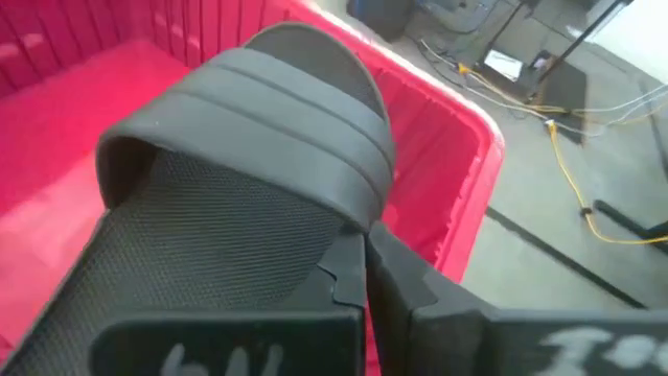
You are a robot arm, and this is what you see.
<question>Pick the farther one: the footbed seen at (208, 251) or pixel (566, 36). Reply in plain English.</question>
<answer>Pixel (566, 36).</answer>
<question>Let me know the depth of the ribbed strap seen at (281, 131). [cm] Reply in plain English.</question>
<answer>It's roughly 14 centimetres from the lens.</answer>
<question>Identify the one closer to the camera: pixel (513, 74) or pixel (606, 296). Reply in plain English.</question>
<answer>pixel (606, 296)</answer>
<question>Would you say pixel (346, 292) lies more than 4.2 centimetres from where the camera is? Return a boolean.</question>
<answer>true</answer>
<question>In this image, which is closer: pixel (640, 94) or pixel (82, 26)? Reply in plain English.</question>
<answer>That would be pixel (82, 26).</answer>
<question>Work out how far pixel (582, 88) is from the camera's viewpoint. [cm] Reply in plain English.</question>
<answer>About 337 centimetres.</answer>
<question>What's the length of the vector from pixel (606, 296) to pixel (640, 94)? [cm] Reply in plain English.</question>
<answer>About 298 centimetres, straight-line.</answer>
